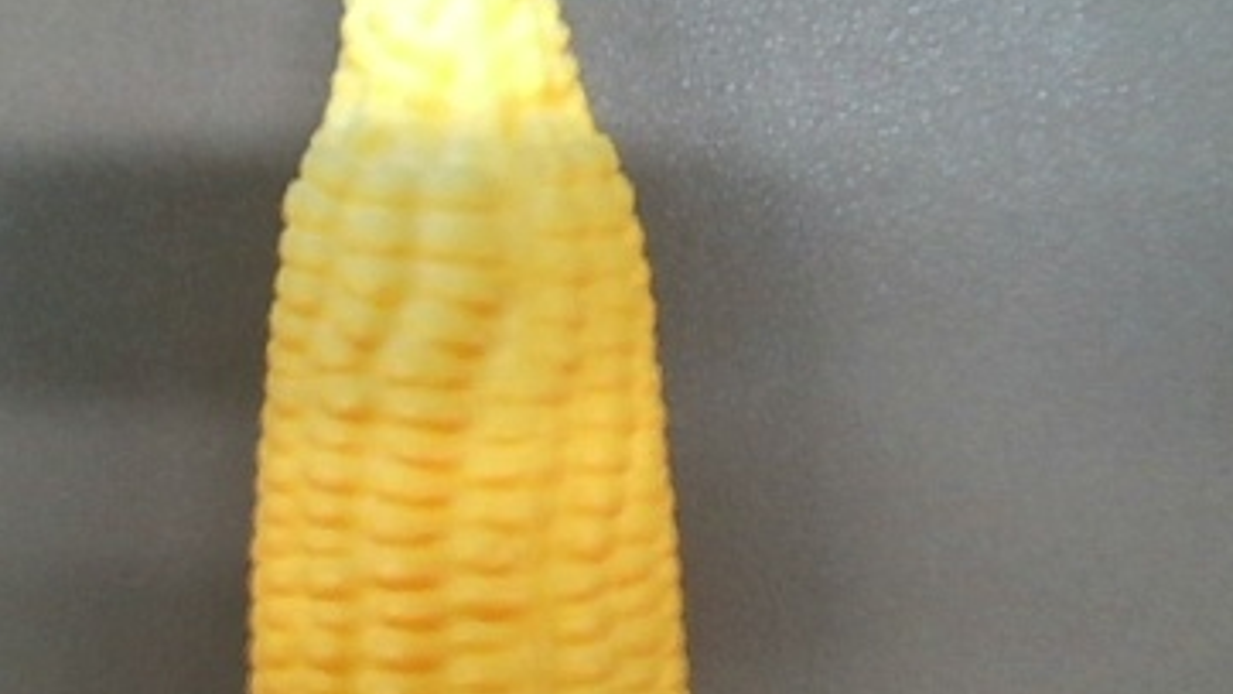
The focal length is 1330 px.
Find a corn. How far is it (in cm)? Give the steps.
Location: (466, 610)
Opposite edges: (258, 531), (671, 523)
Size in the image = √((671 - 258)² + (531 - 523)²) = 413 px
Physical size ≈ 4.3 cm
Distance = focal length × physical size / size in the image = 1330 × 4.3 / 413 = 13.8 cm
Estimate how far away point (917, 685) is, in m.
0.163
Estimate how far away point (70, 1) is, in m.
0.150
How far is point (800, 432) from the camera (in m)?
0.157
